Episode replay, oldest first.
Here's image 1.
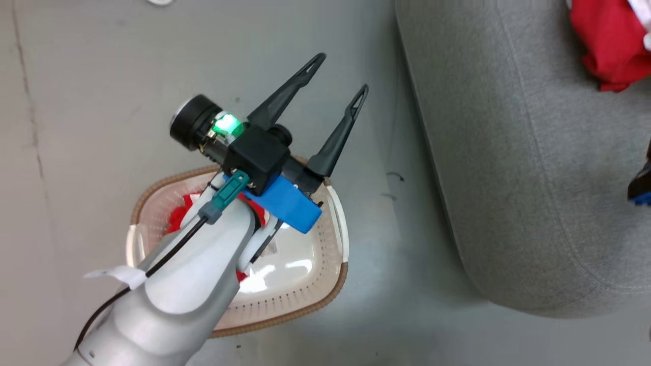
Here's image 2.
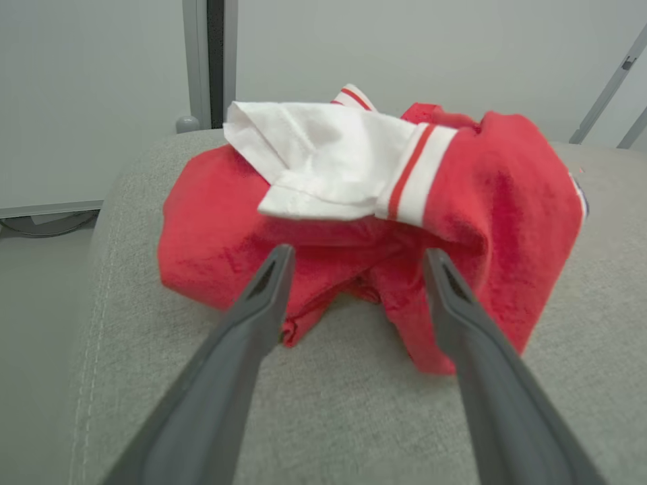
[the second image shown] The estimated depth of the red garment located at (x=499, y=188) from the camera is 10.8 centimeters.
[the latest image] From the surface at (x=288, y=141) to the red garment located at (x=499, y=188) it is 9.2 centimeters.
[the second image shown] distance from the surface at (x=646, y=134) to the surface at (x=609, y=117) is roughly 11.1 centimeters
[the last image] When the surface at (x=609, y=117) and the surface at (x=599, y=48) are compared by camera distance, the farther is the surface at (x=609, y=117).
